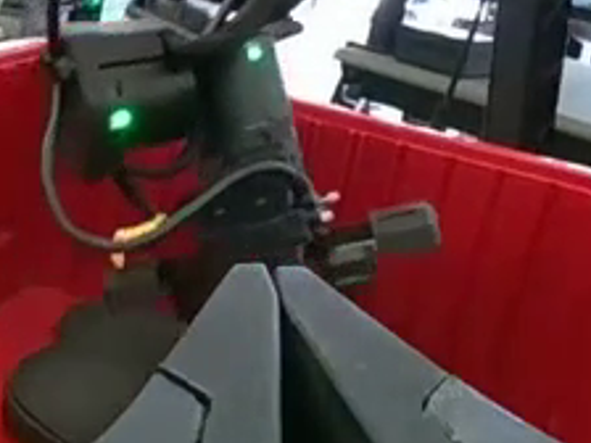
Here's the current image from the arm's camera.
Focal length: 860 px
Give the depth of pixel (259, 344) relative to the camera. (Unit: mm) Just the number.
82
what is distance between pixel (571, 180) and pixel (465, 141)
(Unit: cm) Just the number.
7.2
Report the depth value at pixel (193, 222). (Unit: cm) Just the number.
41.8
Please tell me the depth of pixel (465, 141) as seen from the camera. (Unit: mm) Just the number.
581
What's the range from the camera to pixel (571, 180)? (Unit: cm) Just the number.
54.5
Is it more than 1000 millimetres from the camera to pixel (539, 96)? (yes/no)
No
